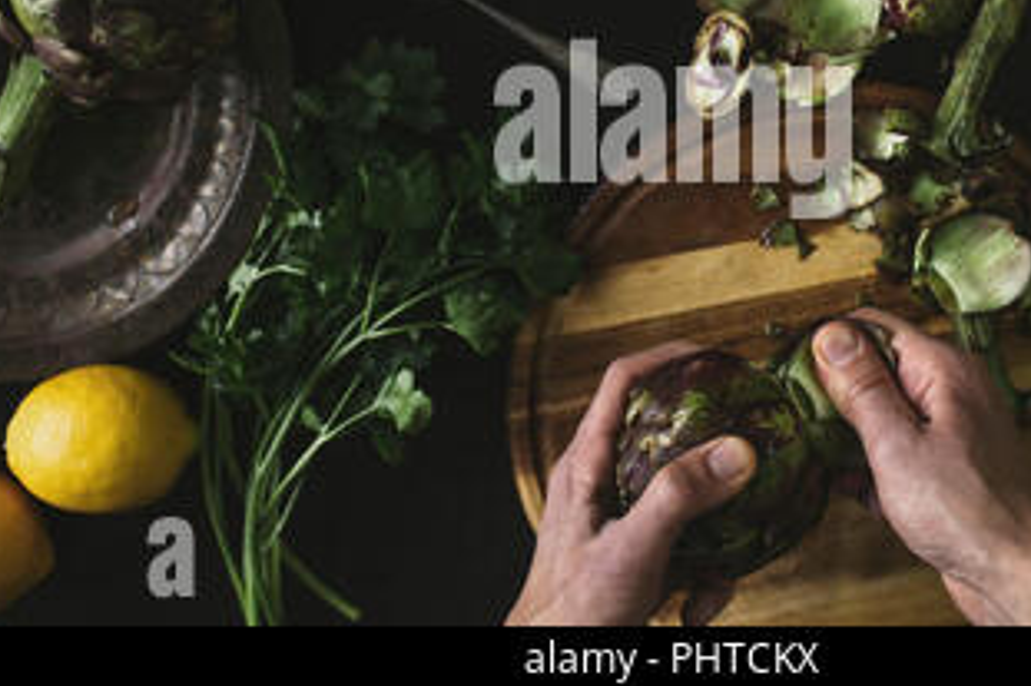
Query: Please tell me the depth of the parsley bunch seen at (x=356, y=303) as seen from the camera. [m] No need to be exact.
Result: It's roughly 0.79 m from the lens.
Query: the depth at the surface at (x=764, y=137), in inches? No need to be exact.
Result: It's 32 in away.
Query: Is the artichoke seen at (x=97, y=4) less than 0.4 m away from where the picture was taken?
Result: No
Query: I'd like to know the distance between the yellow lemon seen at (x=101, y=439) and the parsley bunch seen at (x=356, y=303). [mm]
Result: They're about 125 mm apart.
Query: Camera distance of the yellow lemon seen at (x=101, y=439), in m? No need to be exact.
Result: Estimated at 0.76 m.
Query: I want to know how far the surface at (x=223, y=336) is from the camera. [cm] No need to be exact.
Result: It's roughly 76 cm from the lens.
